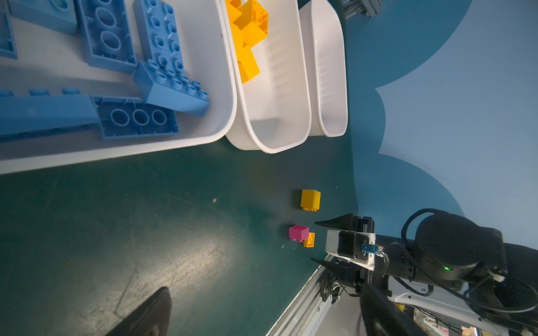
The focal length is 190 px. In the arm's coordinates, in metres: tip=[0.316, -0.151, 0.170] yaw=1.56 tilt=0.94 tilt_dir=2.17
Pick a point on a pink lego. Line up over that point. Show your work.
Pink lego: pixel (299, 232)
Going straight down, the gripper lands at: (150, 234)
Offset right in the image ≈ 0.261 m
Offset up in the image ≈ -0.041 m
Image right, in the arm's axes = (cos(yaw), sin(yaw)) = (cos(1.56), sin(1.56)) = (0.011, 1.000)
Image up, in the arm's axes = (-sin(yaw), cos(yaw)) = (-1.000, 0.011)
Move = offset right × image right + offset up × image up = 0.261 × (0.011, 1.000) + (-0.041) × (-1.000, 0.011) = (0.044, 0.261) m
Target = tip + move = (0.316, -0.151) + (0.044, 0.261) = (0.360, 0.110) m
Length of the move = √(0.044² + 0.261²) = 0.265 m
Lined up to begin with (within 0.02 m)? 0.265 ≥ 0.02, so no
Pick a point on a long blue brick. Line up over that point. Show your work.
Long blue brick: pixel (53, 14)
Going straight down, the gripper lands at: (150, 234)
Offset right in the image ≈ -0.070 m
Offset up in the image ≈ 0.164 m
Image right, in the arm's axes = (cos(yaw), sin(yaw)) = (cos(1.56), sin(1.56)) = (0.011, 1.000)
Image up, in the arm's axes = (-sin(yaw), cos(yaw)) = (-1.000, 0.011)
Move = offset right × image right + offset up × image up = -0.070 × (0.011, 1.000) + 0.164 × (-1.000, 0.011) = (-0.165, -0.068) m
Target = tip + move = (0.316, -0.151) + (-0.165, -0.068) = (0.151, -0.219) m
Length of the move = √((-0.165)² + (-0.068)²) = 0.178 m
Lined up to begin with (within 0.02 m)? 0.178 ≥ 0.02, so no
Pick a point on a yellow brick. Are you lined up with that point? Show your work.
Yellow brick: pixel (311, 196)
Going straight down, the gripper lands at: (150, 234)
Offset right in the image ≈ 0.311 m
Offset up in the image ≈ 0.024 m
Image right, in the arm's axes = (cos(yaw), sin(yaw)) = (cos(1.56), sin(1.56)) = (0.011, 1.000)
Image up, in the arm's axes = (-sin(yaw), cos(yaw)) = (-1.000, 0.011)
Move = offset right × image right + offset up × image up = 0.311 × (0.011, 1.000) + 0.024 × (-1.000, 0.011) = (-0.021, 0.311) m
Target = tip + move = (0.316, -0.151) + (-0.021, 0.311) = (0.295, 0.160) m
Length of the move = √((-0.021)² + 0.311²) = 0.312 m
Lined up (within 0.02 m)? 0.312 ≥ 0.02, so no
